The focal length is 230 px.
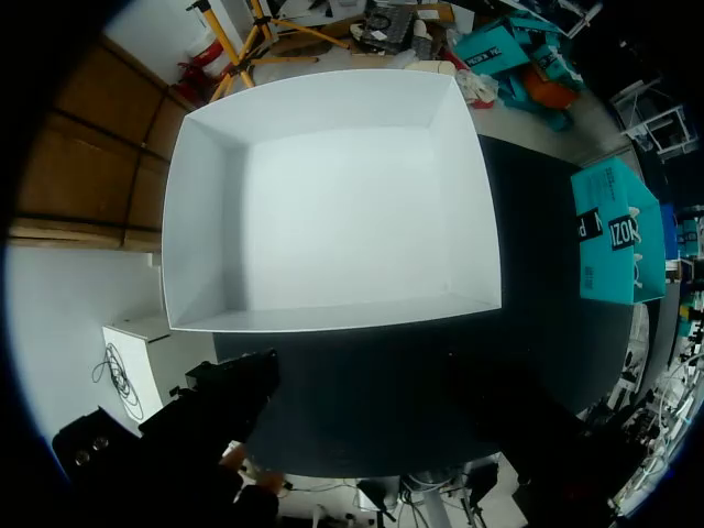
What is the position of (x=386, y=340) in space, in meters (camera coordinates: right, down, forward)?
(0.034, 0.102, 0.346)

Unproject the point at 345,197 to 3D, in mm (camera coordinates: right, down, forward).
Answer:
(-28, -116, 340)

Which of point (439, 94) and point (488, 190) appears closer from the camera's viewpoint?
point (488, 190)

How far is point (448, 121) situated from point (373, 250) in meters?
0.22

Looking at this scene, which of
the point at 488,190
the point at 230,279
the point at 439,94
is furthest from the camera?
the point at 230,279

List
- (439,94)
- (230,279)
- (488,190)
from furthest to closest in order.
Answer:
1. (230,279)
2. (439,94)
3. (488,190)

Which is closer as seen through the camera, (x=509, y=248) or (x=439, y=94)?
(x=439, y=94)

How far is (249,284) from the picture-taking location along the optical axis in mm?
339

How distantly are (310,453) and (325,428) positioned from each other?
0.08 meters

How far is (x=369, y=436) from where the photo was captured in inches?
13.70

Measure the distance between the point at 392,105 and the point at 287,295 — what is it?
0.33m

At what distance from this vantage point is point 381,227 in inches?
13.45

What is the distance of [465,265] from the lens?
0.933ft

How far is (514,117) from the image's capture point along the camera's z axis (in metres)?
1.08

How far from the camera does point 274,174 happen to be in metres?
0.34

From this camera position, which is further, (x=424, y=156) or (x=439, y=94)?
(x=424, y=156)

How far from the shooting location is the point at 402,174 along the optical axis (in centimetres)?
34.1

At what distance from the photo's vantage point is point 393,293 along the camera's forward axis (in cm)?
34.4

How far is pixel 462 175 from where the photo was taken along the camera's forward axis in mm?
255

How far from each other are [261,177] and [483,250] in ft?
1.14

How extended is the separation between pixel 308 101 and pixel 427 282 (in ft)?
1.05

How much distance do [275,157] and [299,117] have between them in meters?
0.08

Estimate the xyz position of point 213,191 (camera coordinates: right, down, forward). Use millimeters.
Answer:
(-248, -135, 307)
